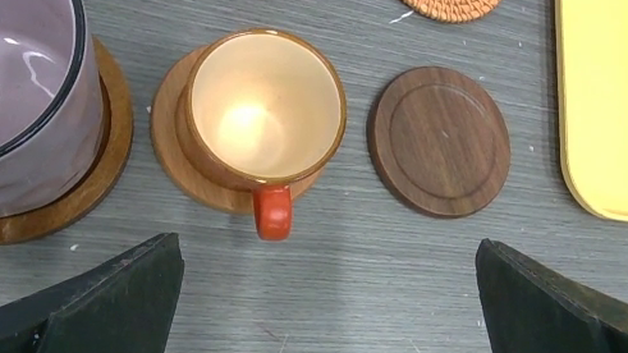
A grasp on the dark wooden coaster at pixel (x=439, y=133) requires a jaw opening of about eighty-eight millimetres.
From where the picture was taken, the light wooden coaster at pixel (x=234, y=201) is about two hundred forty-one millimetres away.
